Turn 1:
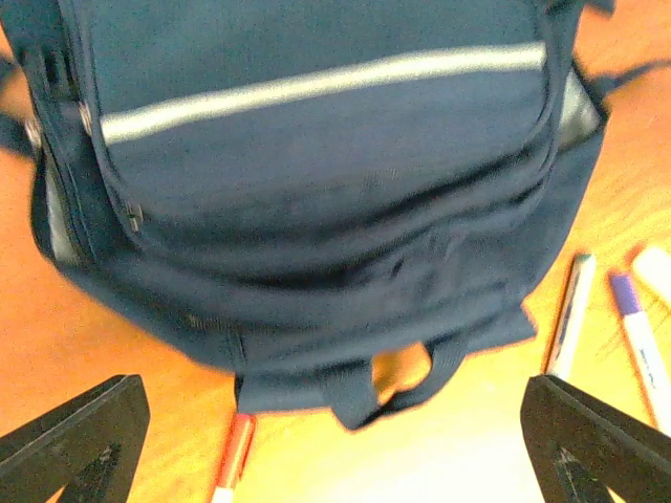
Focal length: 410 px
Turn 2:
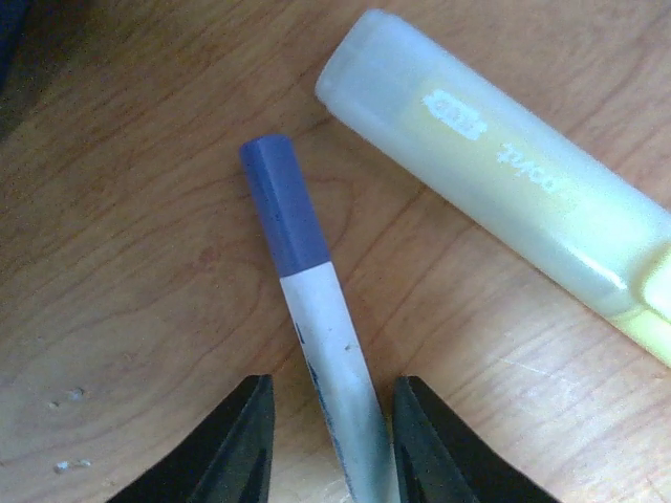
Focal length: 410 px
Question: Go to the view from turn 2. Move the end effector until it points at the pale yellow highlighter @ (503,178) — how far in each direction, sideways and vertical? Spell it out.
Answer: one inch to the right; two inches up

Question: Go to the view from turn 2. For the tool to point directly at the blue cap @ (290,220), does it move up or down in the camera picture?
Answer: up

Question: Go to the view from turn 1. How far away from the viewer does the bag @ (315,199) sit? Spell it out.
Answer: eight inches

